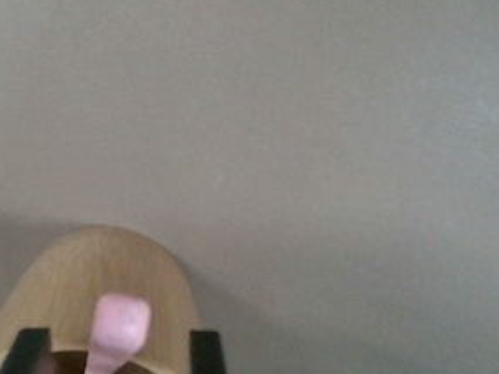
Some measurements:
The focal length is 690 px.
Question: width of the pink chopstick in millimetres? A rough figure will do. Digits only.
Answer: 14

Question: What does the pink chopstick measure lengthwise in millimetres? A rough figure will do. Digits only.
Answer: 20

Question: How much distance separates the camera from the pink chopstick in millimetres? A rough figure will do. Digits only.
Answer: 177

